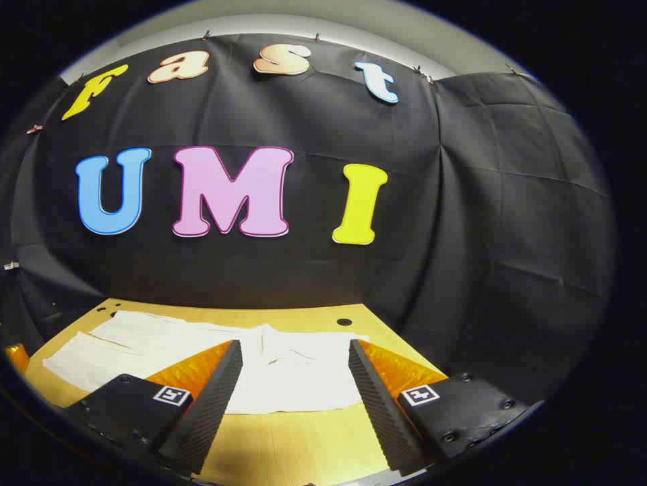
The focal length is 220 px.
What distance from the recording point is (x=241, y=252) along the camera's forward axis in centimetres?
61.6

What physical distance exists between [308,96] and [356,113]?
7.11 inches

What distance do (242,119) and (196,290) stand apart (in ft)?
2.069

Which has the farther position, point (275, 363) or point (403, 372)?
point (275, 363)

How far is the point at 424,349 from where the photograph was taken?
855mm

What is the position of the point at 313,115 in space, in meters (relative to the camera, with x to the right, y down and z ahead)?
(-0.015, -0.461, 0.575)

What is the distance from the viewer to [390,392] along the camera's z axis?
2.88 inches

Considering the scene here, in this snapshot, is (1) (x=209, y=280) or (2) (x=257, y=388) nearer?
(2) (x=257, y=388)

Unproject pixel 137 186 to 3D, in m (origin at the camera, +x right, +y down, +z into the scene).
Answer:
(-0.537, -0.199, 0.436)

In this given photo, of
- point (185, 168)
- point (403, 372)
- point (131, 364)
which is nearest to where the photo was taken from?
point (403, 372)

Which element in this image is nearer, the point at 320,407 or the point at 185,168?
the point at 320,407

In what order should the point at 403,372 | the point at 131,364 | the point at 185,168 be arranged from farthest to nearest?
the point at 185,168 → the point at 131,364 → the point at 403,372

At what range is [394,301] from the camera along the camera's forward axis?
90.1cm

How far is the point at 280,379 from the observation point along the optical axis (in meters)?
0.365

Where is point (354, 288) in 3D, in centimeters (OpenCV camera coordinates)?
(12.2, 19.8, 81.3)

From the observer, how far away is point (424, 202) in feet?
2.706

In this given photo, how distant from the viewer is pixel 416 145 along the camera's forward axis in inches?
29.29

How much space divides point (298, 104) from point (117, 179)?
632mm

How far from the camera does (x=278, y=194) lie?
1.966 feet

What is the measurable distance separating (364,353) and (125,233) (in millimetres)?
726

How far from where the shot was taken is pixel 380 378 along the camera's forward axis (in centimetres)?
8.7

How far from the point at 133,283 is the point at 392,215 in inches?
38.33

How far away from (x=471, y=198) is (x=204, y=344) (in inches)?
43.93
